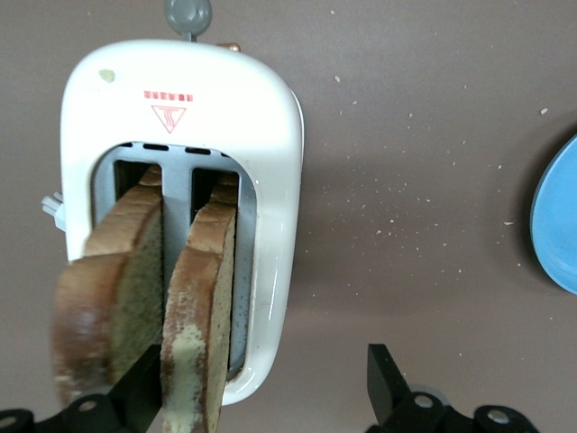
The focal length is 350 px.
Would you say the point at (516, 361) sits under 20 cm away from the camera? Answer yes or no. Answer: no
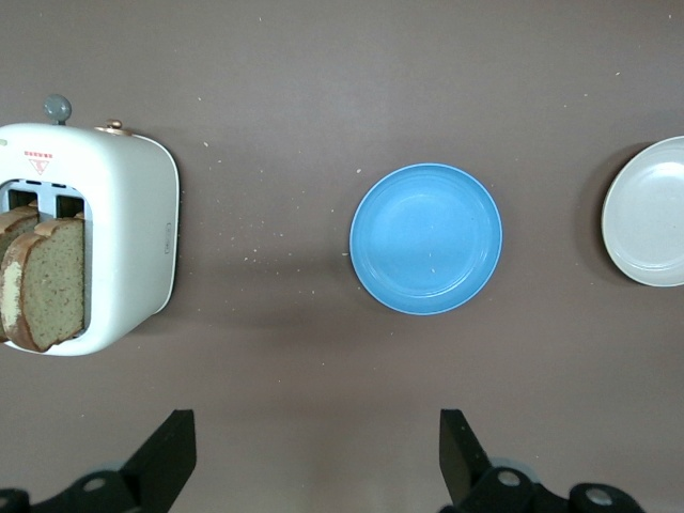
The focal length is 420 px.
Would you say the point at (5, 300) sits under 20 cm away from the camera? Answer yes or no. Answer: no
